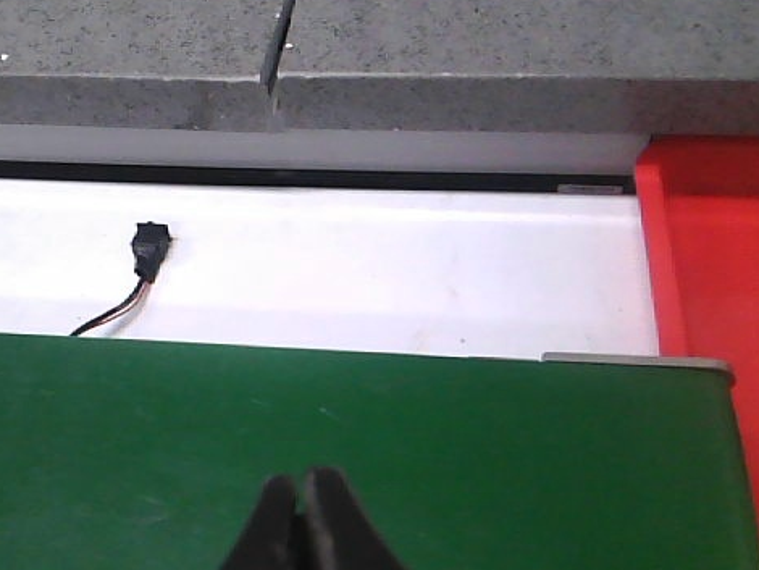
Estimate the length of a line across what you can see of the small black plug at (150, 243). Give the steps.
Actual size ≈ 3.6 cm
Edge pixels: (139, 275), (157, 225)
Size in the image = √((157 - 139)² + (275 - 225)²) = 53 px
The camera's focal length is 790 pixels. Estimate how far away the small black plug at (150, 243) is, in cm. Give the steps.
Depth = focal length · actual size / size in the image = 790 · 3.6 / 53 = 53.7 cm
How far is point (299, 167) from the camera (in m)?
0.54
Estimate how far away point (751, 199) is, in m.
0.48
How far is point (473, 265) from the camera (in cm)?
48.0
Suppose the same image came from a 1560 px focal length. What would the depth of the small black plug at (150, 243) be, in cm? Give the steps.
Depth = focal length · actual size / size in the image = 1560 · 3.6 / 53 = 106.0 cm
